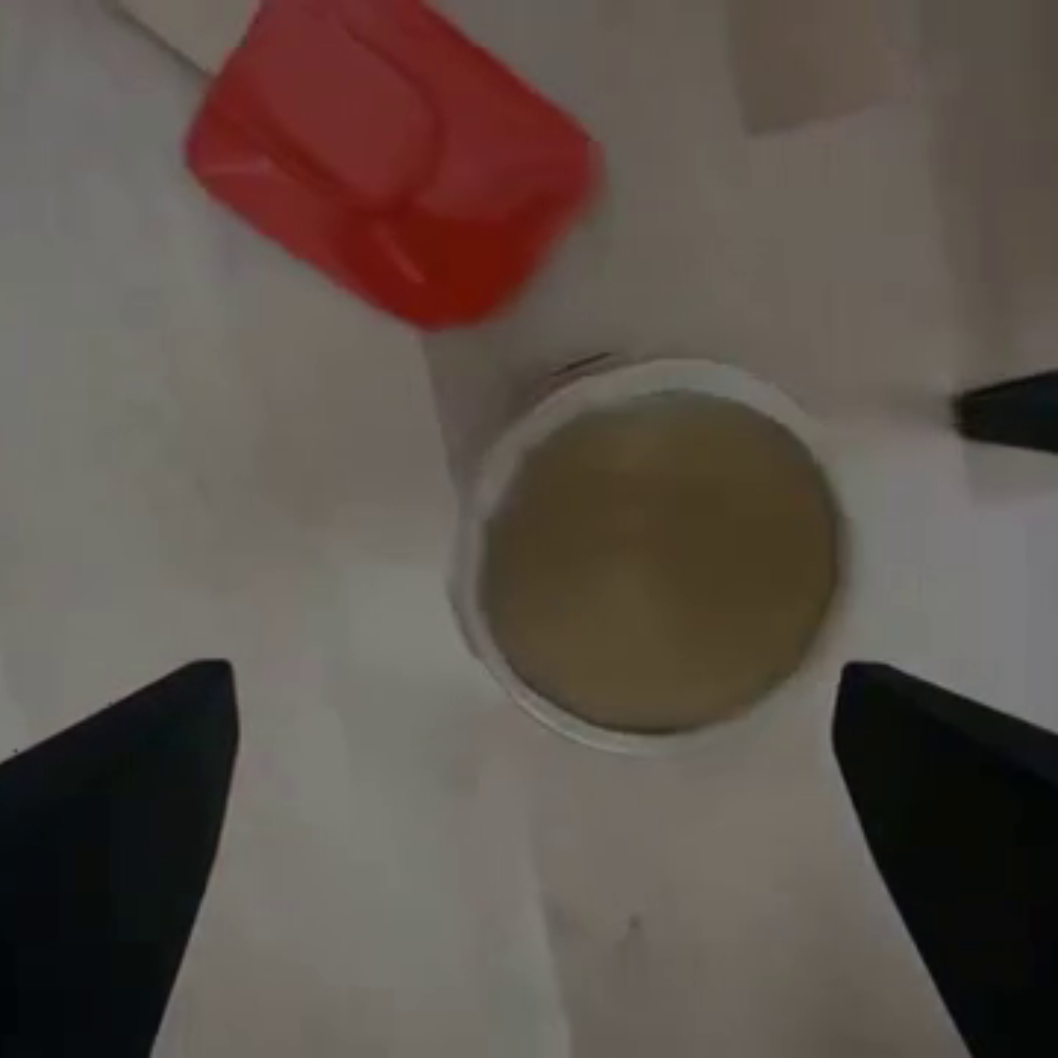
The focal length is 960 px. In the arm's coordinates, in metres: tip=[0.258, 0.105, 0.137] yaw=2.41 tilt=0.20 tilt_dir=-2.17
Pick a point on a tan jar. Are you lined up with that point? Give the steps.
Tan jar: at (653, 559)
Going straight down, the gripper lands at: (526, 617)
Offset right in the image: about 0.019 m
Offset up in the image: about 0.009 m
Image right, in the arm's axes = (cos(yaw), sin(yaw)) = (cos(2.41), sin(2.41)) = (-0.744, 0.668)
Image up, in the arm's axes = (-sin(yaw), cos(yaw)) = (-0.668, -0.744)
Move = offset right * image right + offset up * image up = 0.019 * (-0.744, 0.668) + 0.009 * (-0.668, -0.744) = (-0.020, 0.006) m
New position = tip + move = (0.258, 0.105) + (-0.020, 0.006) = (0.238, 0.111) m
Length of the move = sqrt((-0.020)^2 + 0.006^2) = 0.021 m
Lined up (within 0.02 m)? 0.021 >= 0.02, so no
